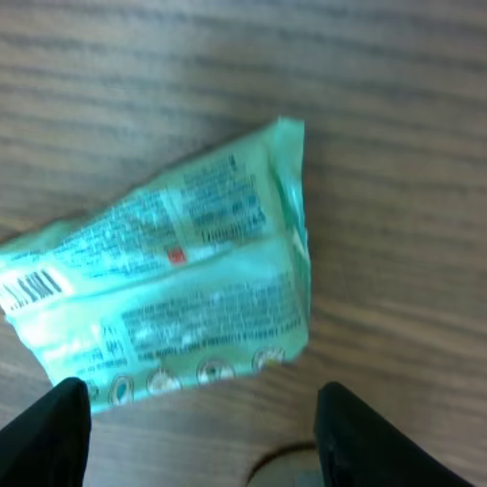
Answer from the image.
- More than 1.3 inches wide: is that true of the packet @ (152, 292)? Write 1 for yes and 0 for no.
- 1
